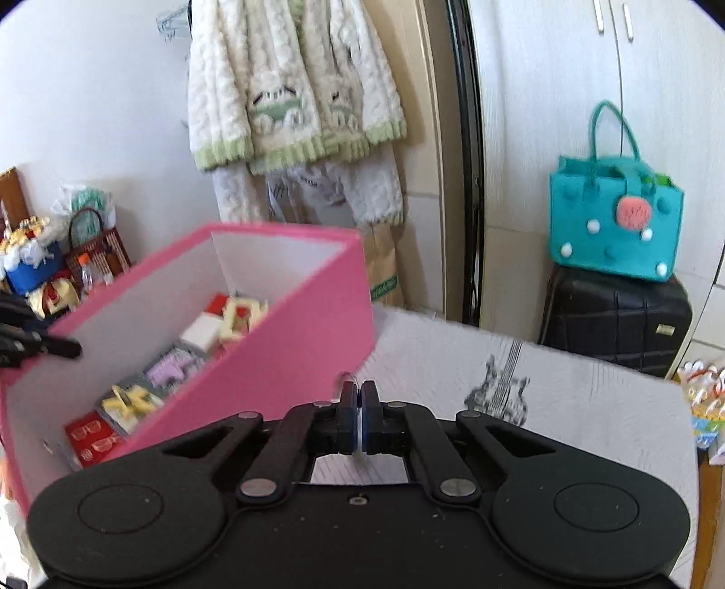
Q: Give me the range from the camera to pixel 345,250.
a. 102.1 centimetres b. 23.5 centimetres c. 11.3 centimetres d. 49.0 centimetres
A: b
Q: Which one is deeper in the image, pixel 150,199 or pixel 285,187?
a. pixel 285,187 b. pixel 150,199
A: a
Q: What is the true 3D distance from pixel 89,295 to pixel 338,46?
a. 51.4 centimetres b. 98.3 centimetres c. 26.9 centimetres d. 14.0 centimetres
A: b
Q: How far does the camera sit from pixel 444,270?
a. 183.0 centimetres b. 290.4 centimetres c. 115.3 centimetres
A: c
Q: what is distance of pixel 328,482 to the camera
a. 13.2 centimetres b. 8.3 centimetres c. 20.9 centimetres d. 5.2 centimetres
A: c
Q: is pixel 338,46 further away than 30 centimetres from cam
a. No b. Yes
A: b
